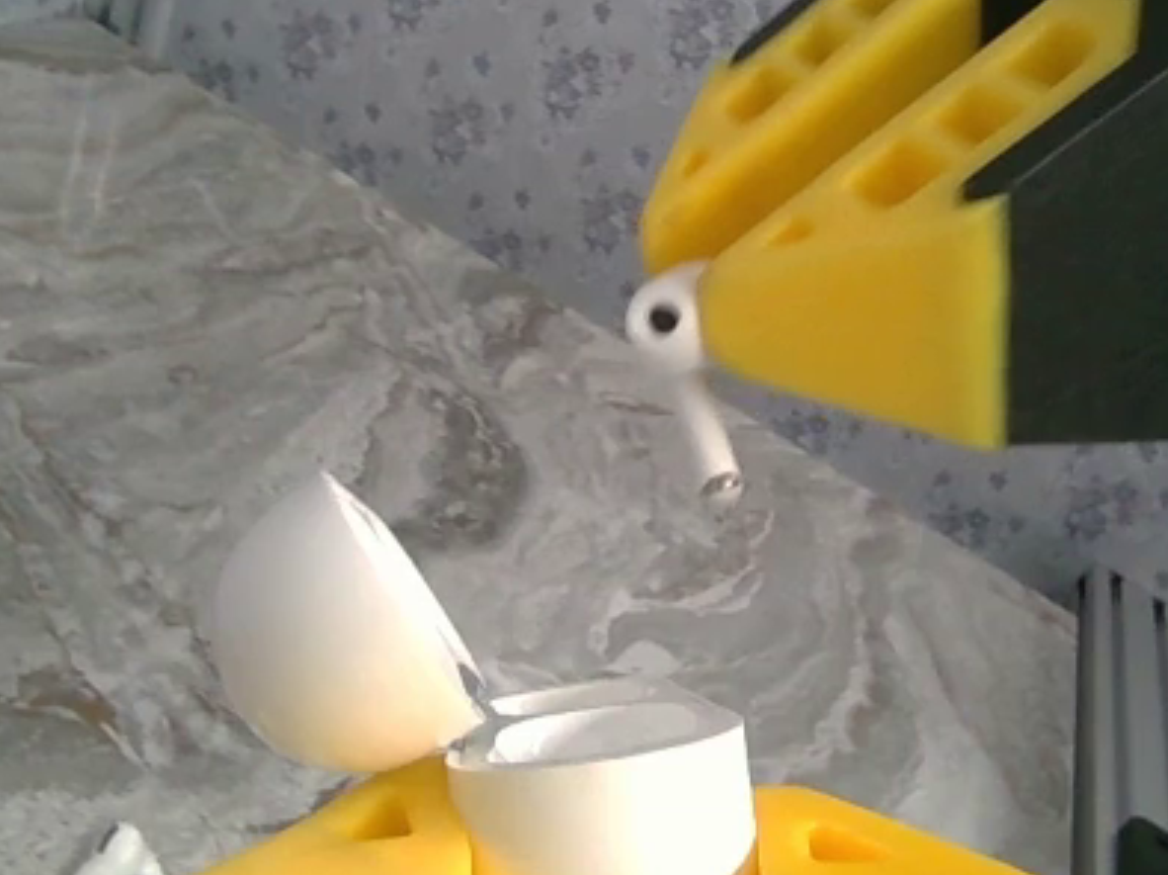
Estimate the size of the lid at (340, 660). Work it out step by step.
True span ≈ 2.0 cm
Endpoints: (253, 529), (407, 761)
Apparent span = √((407 - 253)² + (761 - 529)²) = 278 px
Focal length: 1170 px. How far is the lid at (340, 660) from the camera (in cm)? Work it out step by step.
Depth = focal length · true span / apparent span = 1170 · 2.0 / 278 = 8.4 cm
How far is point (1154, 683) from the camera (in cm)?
63.5
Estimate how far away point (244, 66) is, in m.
0.782
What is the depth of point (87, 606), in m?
0.395
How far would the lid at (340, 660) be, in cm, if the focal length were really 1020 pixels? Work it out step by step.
Depth = focal length · true span / apparent span = 1020 · 2.0 / 278 = 7.3 cm
